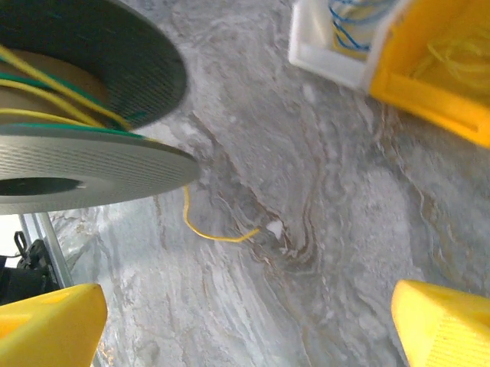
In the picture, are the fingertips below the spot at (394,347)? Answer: No.
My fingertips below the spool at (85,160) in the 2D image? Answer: Yes.
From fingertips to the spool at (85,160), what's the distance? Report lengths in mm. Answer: Approx. 95 millimetres.
